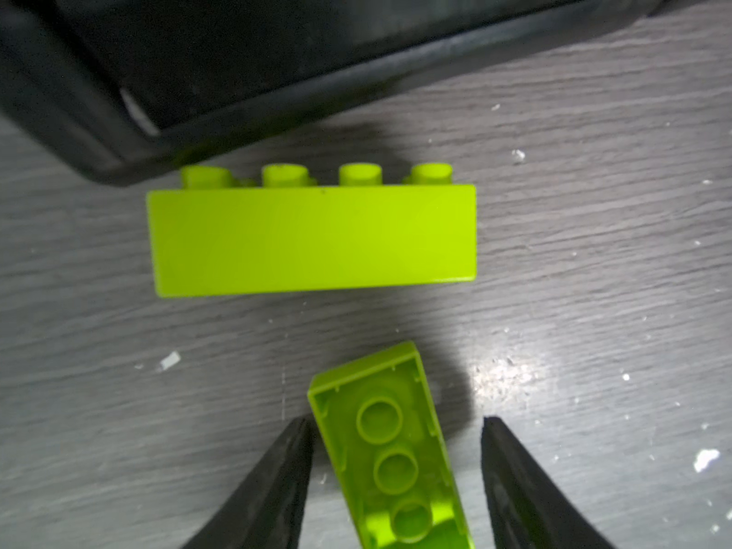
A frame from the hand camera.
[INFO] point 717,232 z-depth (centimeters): 10
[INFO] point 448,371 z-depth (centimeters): 10
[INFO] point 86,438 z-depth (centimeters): 10
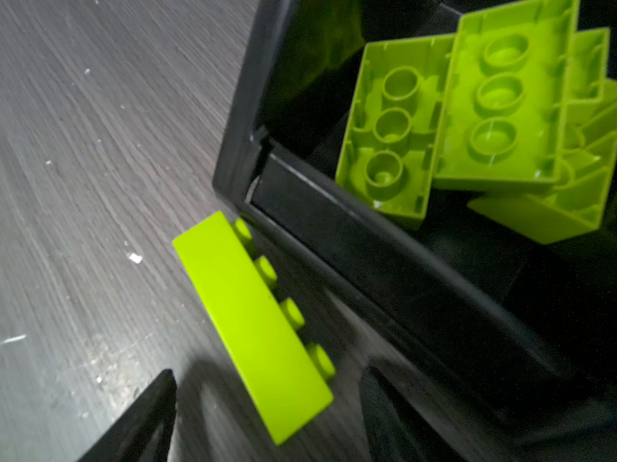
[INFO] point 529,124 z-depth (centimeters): 10
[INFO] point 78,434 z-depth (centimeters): 9
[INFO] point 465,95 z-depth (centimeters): 11
